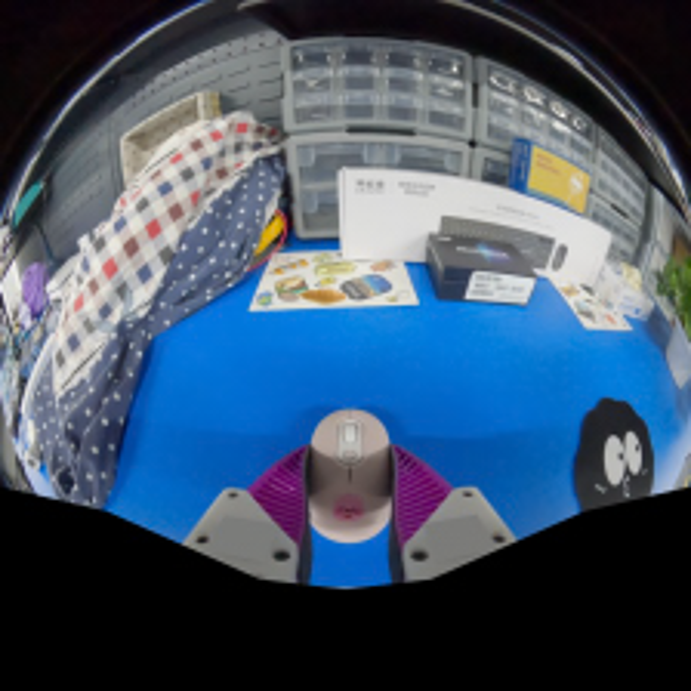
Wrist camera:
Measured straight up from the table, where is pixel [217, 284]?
2.3 cm

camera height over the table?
20.7 cm

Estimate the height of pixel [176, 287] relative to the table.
4.7 cm

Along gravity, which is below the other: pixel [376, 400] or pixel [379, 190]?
pixel [376, 400]

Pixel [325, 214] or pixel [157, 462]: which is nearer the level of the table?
pixel [157, 462]

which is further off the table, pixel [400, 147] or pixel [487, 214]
pixel [400, 147]

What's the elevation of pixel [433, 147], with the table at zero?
18.3 cm

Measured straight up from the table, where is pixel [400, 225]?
6.4 cm

